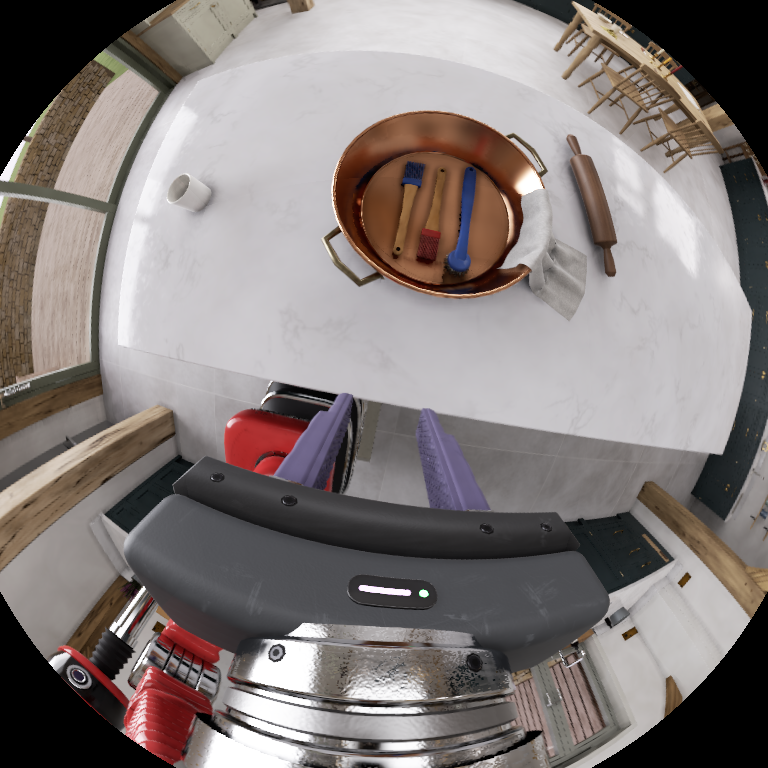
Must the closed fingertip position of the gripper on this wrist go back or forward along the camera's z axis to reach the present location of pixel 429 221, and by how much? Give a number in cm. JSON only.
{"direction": "forward", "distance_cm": 20.8}

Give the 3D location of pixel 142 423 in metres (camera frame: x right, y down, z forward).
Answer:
(-1.628, 0.266, 1.230)

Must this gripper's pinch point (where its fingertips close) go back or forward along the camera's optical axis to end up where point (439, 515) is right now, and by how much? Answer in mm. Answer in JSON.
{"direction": "back", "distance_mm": 135}

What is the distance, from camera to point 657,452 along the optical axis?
5.150ft

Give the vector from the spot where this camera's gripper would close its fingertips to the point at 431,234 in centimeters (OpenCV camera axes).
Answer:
(8.5, -29.6, 21.3)

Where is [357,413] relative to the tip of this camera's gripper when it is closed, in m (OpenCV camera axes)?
(-0.090, 0.074, 0.666)

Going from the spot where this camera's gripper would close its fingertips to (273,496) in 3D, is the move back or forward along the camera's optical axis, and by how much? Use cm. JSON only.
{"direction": "back", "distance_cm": 14.2}

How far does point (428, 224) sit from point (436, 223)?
15 millimetres

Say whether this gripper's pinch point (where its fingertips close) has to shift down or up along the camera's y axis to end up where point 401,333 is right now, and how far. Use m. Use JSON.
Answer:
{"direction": "up", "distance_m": 0.118}

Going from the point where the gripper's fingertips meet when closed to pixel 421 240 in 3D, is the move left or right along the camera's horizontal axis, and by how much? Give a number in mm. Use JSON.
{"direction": "right", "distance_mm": 68}

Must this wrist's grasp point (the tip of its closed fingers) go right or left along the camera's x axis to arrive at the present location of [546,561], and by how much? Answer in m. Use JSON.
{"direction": "right", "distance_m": 0.045}

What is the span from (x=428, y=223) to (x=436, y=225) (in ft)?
0.050

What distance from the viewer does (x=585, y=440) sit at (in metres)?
1.527

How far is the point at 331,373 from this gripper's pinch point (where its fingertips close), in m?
0.316

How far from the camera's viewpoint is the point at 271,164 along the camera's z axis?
0.392m

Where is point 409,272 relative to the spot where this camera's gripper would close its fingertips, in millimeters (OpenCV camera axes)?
(46, -228, 243)

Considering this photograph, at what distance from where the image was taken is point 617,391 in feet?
1.631

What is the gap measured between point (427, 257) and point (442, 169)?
20.0cm

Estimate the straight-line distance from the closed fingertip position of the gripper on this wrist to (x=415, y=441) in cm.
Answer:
137.8

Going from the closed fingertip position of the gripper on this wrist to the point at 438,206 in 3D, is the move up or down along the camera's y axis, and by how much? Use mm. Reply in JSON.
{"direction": "up", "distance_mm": 356}
